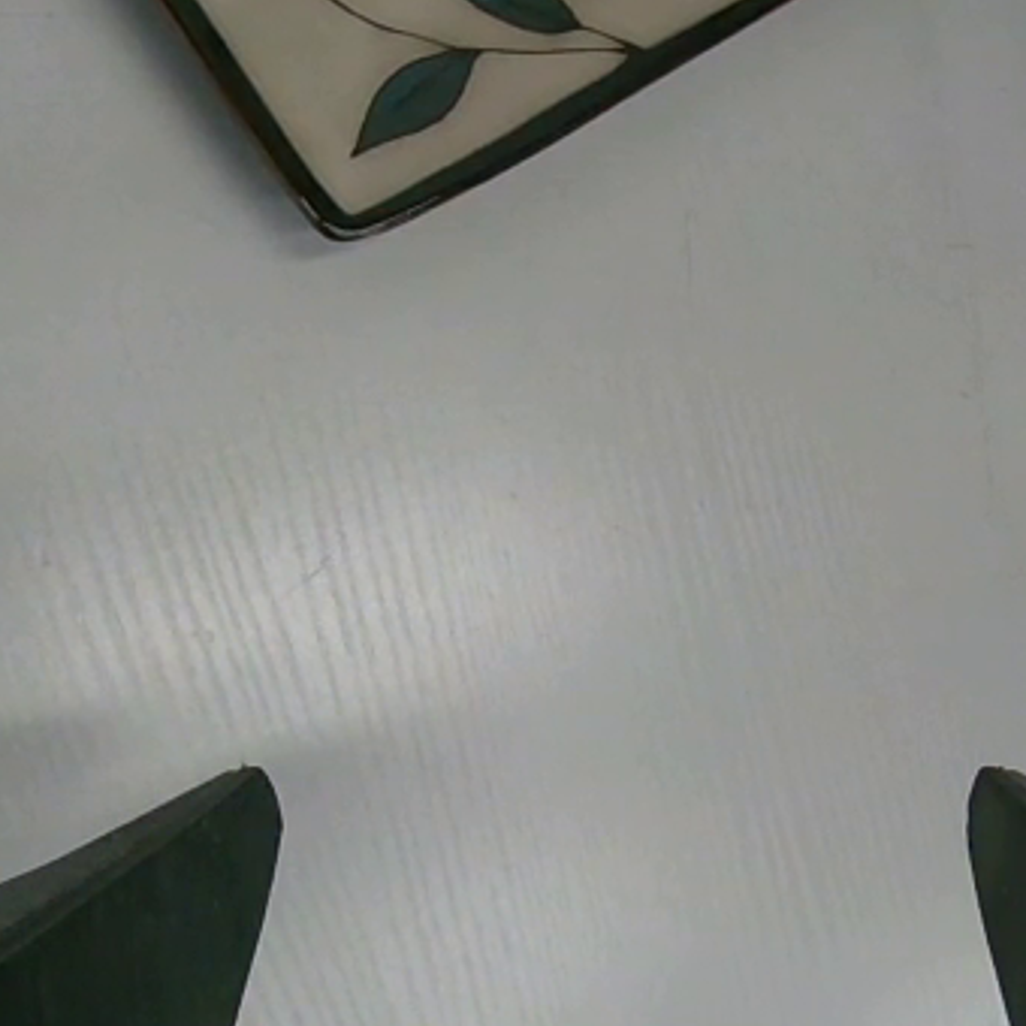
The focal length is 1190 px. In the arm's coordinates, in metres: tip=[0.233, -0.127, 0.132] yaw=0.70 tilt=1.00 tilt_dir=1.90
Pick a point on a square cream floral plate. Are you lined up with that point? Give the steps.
Square cream floral plate: pixel (399, 55)
Going straight down, the gripper lands at: (349, 748)
Gap right in the picture ≈ 0.006 m
Gap up in the picture ≈ 0.147 m
Picture right, in the arm's axes = (cos(yaw), sin(yaw)) = (cos(0.70), sin(0.70)) = (0.765, 0.644)
Picture up, in the arm's axes = (-sin(yaw), cos(yaw)) = (-0.644, 0.765)
Move = gap right × picture right + gap up × picture up = 0.006 × (0.765, 0.644) + 0.147 × (-0.644, 0.765) = (-0.090, 0.116) m
Goal = tip + move = (0.233, -0.127) + (-0.090, 0.116) = (0.143, -0.011) m
Distance to move = √((-0.090)² + 0.116²) = 0.147 m
Lined up (within 0.02 m)? 0.147 ≥ 0.02, so no
